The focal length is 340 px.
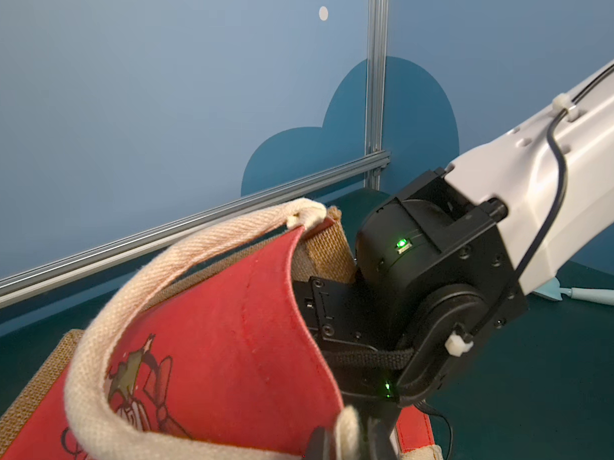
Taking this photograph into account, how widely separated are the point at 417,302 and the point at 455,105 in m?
0.69

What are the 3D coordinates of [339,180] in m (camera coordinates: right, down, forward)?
(0.088, -0.117, 0.870)

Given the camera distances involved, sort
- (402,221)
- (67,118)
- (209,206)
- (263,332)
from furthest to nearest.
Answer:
1. (209,206)
2. (67,118)
3. (402,221)
4. (263,332)

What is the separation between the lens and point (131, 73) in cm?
57.3

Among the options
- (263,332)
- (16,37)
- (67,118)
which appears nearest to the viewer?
(263,332)

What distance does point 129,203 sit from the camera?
2.065 ft

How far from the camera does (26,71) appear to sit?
0.50m

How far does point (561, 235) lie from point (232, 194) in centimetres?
65.8

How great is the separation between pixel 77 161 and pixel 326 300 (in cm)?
56.0

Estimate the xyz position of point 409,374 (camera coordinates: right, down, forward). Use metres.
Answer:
(0.045, 0.059, 0.140)

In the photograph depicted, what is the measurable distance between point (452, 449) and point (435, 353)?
0.878ft

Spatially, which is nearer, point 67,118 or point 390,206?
point 390,206

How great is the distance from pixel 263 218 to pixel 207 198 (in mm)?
574

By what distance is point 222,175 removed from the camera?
71.2 cm

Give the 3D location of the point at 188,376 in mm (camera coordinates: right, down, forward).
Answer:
(-44, 52, 133)

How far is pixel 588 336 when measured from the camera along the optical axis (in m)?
0.43

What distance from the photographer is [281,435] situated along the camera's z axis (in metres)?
0.10

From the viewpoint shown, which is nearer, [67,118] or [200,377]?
[200,377]

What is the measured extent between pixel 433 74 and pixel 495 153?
64.8 centimetres

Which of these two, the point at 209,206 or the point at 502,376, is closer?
the point at 502,376

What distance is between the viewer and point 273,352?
0.357 feet

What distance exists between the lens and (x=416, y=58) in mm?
744

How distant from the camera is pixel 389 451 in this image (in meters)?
0.08
